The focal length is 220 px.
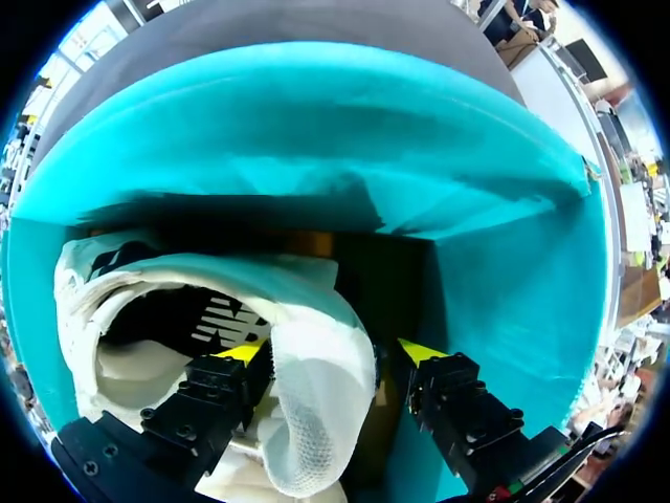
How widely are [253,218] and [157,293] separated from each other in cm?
8.2

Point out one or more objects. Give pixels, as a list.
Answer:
- shoe (315, 315)

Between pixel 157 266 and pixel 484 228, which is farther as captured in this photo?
pixel 484 228

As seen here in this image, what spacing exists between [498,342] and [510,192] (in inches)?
2.49

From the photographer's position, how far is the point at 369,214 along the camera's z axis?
0.100 metres

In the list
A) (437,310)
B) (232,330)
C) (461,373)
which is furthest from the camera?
(437,310)

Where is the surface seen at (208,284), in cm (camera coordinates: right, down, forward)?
(-4.2, 0.9, 6.6)

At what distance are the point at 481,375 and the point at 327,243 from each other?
0.126m

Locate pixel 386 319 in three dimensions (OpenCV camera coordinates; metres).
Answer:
(0.039, 0.046, 0.156)

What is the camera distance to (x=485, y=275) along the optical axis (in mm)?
88

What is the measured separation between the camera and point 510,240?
71mm

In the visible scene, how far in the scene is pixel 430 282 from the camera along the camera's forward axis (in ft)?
0.468

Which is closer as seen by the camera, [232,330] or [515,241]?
[515,241]

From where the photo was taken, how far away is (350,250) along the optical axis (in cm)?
15.5

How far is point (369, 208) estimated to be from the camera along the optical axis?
91 millimetres

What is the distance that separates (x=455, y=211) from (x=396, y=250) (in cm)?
7.7

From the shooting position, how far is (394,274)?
156mm

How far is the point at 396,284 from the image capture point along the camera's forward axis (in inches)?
6.16
